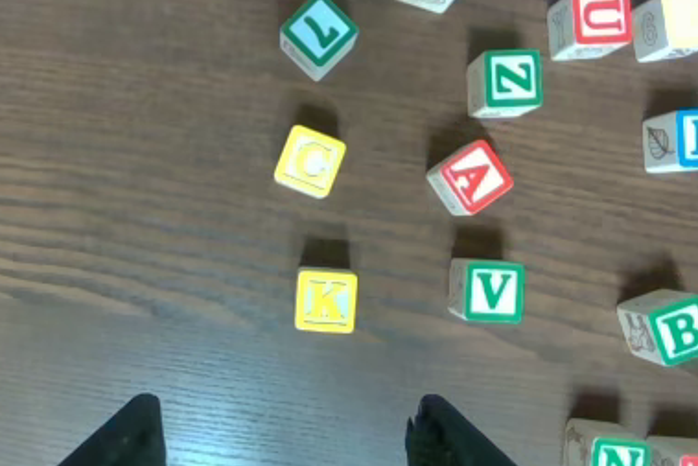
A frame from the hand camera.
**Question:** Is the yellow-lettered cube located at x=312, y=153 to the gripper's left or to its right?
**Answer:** Right

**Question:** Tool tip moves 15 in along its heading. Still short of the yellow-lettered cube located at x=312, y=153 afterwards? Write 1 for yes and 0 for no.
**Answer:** 0

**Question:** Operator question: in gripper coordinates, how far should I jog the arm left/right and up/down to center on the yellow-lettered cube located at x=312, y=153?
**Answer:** Right 0.6 in, down 1.3 in

